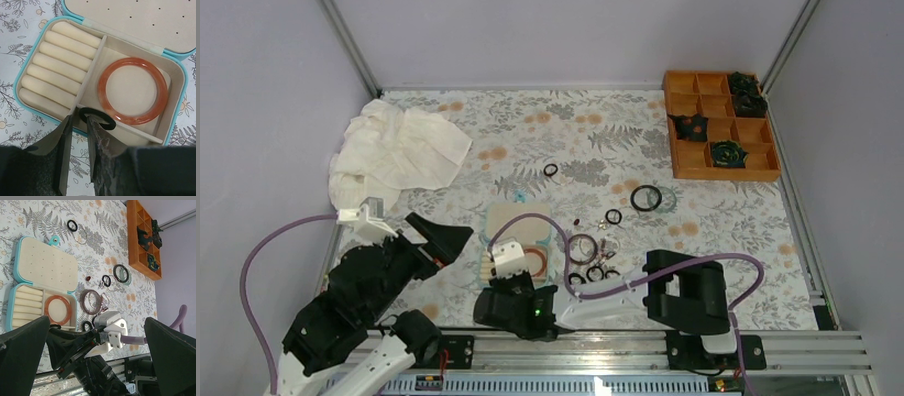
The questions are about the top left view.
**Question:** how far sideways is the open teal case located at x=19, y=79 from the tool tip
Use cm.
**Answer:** 6.1 centimetres to the left

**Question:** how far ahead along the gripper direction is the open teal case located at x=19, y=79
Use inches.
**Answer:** ~1.4 inches

